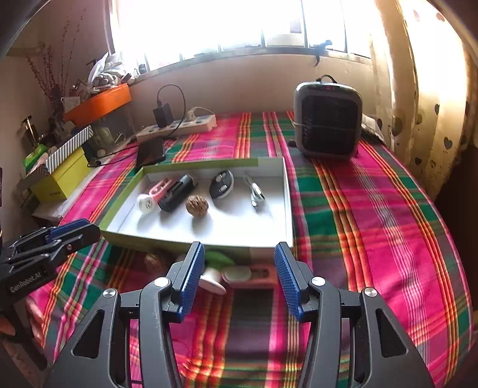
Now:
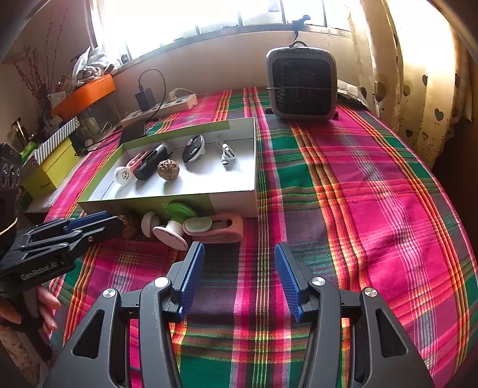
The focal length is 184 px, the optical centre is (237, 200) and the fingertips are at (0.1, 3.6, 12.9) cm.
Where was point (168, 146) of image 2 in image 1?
[193, 177]
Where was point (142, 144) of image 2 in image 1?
[164, 170]
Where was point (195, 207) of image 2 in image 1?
[234, 256]
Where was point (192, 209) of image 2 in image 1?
[231, 258]
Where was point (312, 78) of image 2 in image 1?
[339, 117]
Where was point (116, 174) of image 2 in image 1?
[139, 203]
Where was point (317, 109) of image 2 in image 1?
[340, 149]
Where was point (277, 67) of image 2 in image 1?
[307, 104]
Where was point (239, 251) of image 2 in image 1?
[273, 297]
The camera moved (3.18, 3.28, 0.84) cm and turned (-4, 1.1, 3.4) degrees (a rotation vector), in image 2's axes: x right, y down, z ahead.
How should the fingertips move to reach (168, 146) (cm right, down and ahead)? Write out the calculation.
In image 1: (193, 177)
Lens distortion: too large to triangulate
Depth by eye ~ 25.1 cm
Right of the camera ~ -10.3 cm
Down from the camera ~ -8.0 cm
From the fingertips = (right, down, depth) - fingertips = (-10.3, -8.0, 25.1) - (0.1, 3.6, 12.9) = (-10.4, -11.6, 12.2) cm
Between the fingers? no
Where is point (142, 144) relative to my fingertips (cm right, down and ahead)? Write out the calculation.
In image 1: (164, 170)
Lens distortion: too large to triangulate
Depth by eye ~ 26.9 cm
Right of the camera ~ -16.0 cm
Down from the camera ~ -9.4 cm
From the fingertips = (right, down, depth) - fingertips = (-16.0, -9.4, 26.9) - (0.1, 3.6, 12.9) = (-16.1, -13.0, 14.0) cm
Between the fingers? no
